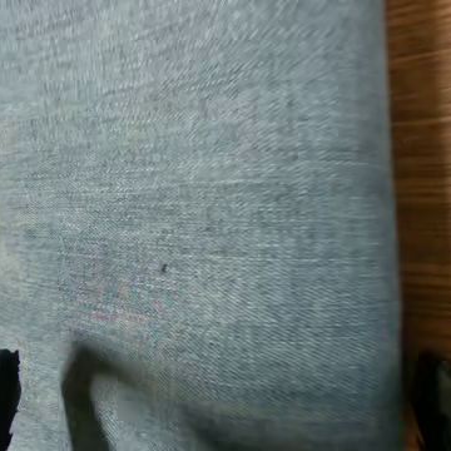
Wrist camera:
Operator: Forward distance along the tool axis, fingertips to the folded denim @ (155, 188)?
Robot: 19 millimeters.
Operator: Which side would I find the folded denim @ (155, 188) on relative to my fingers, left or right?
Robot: Left.
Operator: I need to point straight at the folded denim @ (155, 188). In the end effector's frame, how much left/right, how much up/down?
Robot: 14 millimeters left and 38 millimeters up.
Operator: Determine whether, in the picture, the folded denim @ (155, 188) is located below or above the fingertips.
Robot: Above.
